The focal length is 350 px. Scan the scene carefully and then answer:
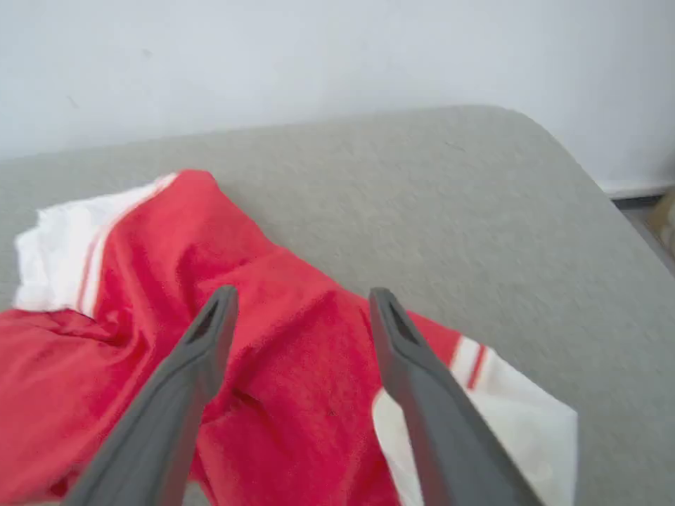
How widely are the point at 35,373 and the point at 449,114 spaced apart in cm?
41.9

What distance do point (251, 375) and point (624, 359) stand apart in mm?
224

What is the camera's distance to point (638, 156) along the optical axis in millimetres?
663

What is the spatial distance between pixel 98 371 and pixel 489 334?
0.721ft

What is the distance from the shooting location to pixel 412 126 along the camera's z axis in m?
0.375

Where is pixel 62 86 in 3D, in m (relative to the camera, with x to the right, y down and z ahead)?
(-0.359, -0.219, 0.409)

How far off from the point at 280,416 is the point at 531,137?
1.198 ft

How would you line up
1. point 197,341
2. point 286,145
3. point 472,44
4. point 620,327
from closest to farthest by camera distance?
point 197,341 < point 620,327 < point 286,145 < point 472,44

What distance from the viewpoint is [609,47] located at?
482 millimetres

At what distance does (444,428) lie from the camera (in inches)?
2.63

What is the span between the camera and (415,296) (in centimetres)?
23.7

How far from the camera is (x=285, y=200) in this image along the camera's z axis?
0.290 metres

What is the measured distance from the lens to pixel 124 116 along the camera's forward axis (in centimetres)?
45.6

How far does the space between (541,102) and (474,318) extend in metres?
0.463

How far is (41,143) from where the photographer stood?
46.6cm

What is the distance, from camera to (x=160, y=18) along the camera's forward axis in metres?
0.372

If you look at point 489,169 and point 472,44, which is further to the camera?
point 472,44

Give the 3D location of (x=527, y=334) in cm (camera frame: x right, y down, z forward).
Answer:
(11.7, 5.1, 22.7)

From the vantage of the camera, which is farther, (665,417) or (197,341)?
(665,417)

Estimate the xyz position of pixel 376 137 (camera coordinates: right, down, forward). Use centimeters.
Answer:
(3.8, -11.7, 35.7)

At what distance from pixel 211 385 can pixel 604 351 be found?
24.2 cm

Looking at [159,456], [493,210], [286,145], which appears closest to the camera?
[159,456]

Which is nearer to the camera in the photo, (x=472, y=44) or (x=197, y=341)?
(x=197, y=341)
